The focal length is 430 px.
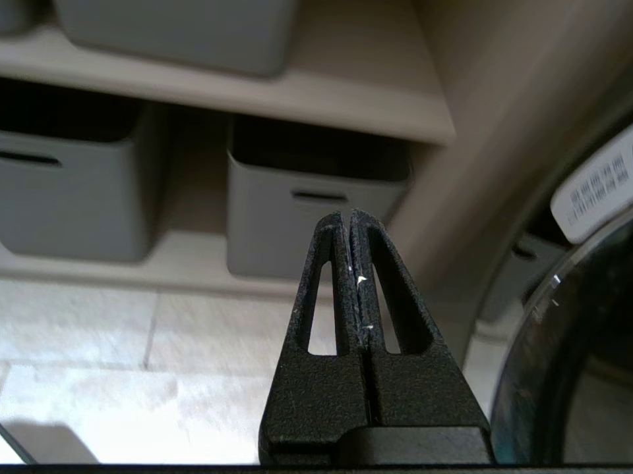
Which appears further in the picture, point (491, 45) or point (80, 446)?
point (80, 446)

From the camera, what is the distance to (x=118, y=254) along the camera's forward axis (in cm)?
72.3

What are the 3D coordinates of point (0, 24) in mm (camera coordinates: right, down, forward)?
(-306, -205, 405)

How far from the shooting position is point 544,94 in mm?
397

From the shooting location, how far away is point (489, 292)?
0.41 metres

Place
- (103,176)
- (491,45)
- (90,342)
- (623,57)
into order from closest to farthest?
(623,57) < (491,45) < (103,176) < (90,342)

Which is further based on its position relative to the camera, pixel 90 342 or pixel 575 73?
pixel 90 342

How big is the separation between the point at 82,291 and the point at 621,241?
780 mm

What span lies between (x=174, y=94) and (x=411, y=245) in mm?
365

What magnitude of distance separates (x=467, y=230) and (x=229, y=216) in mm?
344

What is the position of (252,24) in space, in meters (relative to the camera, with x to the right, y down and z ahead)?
(-0.063, -0.208, 0.415)

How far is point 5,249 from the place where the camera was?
71.9 centimetres

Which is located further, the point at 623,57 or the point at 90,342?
the point at 90,342

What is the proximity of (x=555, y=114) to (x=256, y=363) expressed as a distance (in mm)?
580

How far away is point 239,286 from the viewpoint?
0.79m

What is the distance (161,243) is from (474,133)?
58.2 centimetres

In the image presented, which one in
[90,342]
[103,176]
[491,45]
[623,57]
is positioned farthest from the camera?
[90,342]

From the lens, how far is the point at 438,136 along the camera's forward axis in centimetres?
51.1

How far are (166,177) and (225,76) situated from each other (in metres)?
0.45

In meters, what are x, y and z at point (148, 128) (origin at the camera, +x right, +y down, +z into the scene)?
(-0.243, -0.156, 0.608)

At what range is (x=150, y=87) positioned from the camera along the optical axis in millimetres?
440

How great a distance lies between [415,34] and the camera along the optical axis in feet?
2.06

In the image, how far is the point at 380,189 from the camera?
1.950ft
